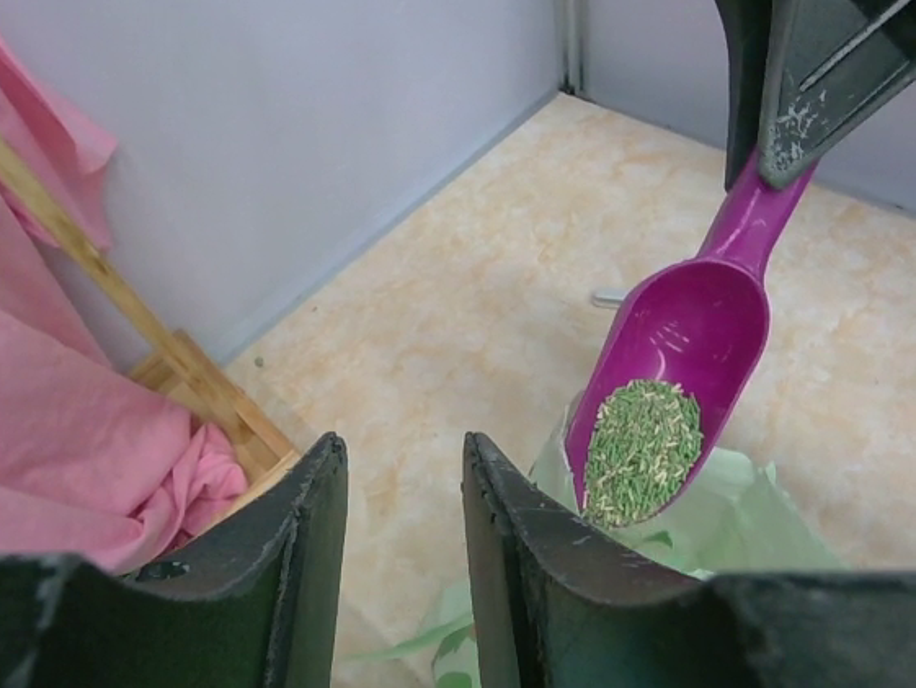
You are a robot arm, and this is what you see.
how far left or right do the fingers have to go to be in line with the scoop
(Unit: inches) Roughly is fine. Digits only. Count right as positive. +5
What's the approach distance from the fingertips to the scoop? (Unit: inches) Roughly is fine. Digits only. 4
